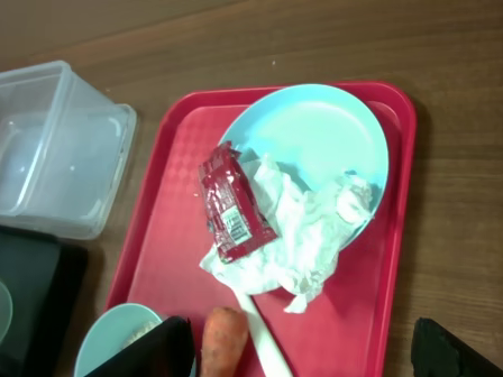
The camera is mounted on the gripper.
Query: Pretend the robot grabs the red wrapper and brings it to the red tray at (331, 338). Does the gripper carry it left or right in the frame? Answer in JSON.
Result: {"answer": "right"}
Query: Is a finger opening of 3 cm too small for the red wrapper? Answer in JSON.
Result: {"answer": true}
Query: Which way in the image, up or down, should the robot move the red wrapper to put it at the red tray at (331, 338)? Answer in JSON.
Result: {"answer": "down"}
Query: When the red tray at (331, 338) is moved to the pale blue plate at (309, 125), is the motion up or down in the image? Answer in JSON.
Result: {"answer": "up"}
